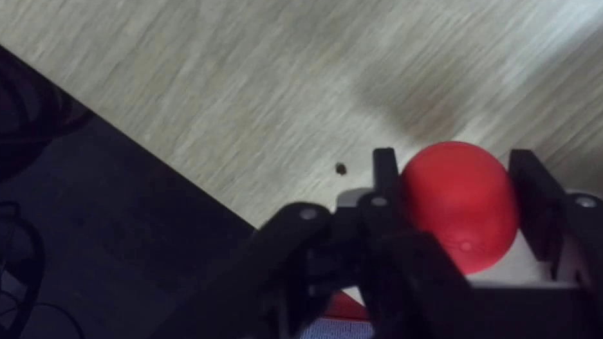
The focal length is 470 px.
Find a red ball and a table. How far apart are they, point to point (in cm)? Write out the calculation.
Red ball: at (461, 204), depth ~ 14.0 cm
Table: at (268, 50), depth ~ 18.4 cm
Gap across the image ~ 8.5 cm
Depth gap = 18.4 - 14.0 = 4.4 cm
Straight-line distance = sqrt(gap across the image**2 + depth gap**2) = sqrt(8.5**2 + 4.4**2) = 9.6 cm
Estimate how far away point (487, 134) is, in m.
0.193
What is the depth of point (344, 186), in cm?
20.3
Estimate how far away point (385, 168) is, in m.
0.149
